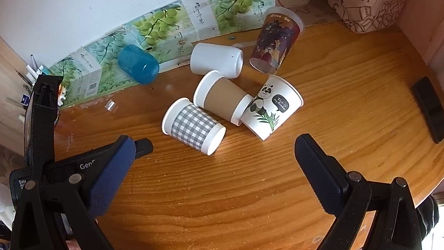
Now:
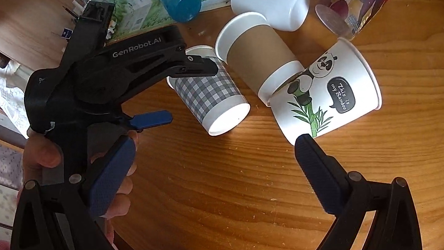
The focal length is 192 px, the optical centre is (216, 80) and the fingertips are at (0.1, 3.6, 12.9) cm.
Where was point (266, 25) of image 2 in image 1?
[224, 77]
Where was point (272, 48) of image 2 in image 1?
[232, 90]
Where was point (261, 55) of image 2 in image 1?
[227, 96]
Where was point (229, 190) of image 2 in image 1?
[231, 189]
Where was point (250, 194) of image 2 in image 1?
[247, 184]
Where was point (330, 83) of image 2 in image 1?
[273, 99]
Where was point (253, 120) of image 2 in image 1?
[228, 138]
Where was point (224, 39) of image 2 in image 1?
[200, 92]
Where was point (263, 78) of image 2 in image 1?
[232, 110]
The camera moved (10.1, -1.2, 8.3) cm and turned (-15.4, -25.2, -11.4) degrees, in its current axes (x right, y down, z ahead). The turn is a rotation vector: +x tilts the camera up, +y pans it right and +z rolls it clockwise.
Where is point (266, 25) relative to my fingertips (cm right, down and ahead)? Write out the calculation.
In image 1: (224, 77)
Lens distortion: small
Without the rotation = (224, 77) rotated by (15.4, 25.2, 11.4) degrees = (325, 31)
Parallax in x = 325 − 266 = 59 px
Pixels from centre = 325 − 216 = 109 px
Depth = (focal length × move right − pixels from centre × move ahead) / parallax = (192 × 10.1 − 109 × 8.3) / 59 = (1939.2 − 904.7) / 59 = 1034.5 / 59 = 17.5 cm
Right of the camera ≈ 4.9 cm
Down from the camera ≈ -5.3 cm
From the fingertips = (right, down, depth) − fingertips = (4.9, -5.3, 17.5) − (0.1, 3.6, 12.9) = (4.8, -8.9, 4.6) cm
Between the fingers? no
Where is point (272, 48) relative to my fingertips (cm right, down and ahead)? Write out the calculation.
In image 1: (232, 90)
Lens distortion: small
Without the rotation = (232, 90) rotated by (15.4, 25.2, 11.4) degrees = (331, 48)
Parallax in x = 331 − 272 = 59 px
Pixels from centre = 331 − 216 = 115 px
Depth = (focal length × move right − pixels from centre × move ahead) / parallax = (192 × 10.1 − 115 × 8.3) / 59 = (1939.2 − 954.5) / 59 = 984.7 / 59 = 16.7 cm
Right of the camera ≈ 5.1 cm
Down from the camera ≈ -2.9 cm
From the fingertips = (right, down, depth) − fingertips = (5.1, -2.9, 16.7) − (0.1, 3.6, 12.9) = (5.0, -6.5, 3.8) cm
Between the fingers? no
